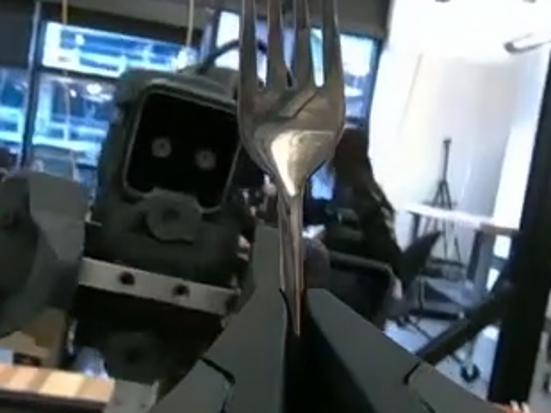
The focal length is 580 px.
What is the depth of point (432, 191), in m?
4.377
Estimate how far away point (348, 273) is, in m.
0.233
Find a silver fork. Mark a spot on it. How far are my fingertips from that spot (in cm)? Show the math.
Where the fingertips would meet: at (294, 316), depth ≈ 11.0 cm
Silver fork: at (293, 111), depth ≈ 11.5 cm
Ahead = object depth − fingertip depth = 11.5 − 11.0 = 0.5 cm
Right of the fingertips ≈ 0.0 cm
Down from the fingertips ≈ -4.0 cm
Total distance = √(ahead² + right² + down²) = √(0.5² + 0.0² + (-4.0)²) = 4.0 cm
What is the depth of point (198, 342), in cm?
22.2
